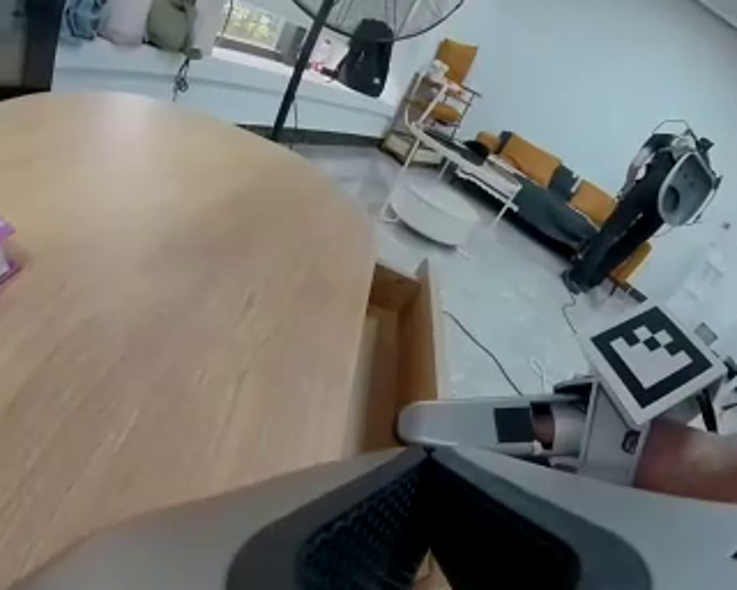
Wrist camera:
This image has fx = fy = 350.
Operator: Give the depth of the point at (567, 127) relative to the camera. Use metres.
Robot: Approximately 2.52 metres.
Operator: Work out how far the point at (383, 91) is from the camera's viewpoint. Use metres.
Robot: Approximately 2.26 metres.
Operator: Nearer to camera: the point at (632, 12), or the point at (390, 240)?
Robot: The point at (390, 240).
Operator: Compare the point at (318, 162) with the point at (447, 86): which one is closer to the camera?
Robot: The point at (318, 162).
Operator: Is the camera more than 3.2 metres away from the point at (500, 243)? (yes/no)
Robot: No.
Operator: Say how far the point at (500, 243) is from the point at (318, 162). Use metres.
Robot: Approximately 1.23 metres.
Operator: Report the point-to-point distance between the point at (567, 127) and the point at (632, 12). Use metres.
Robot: Approximately 1.23 metres.
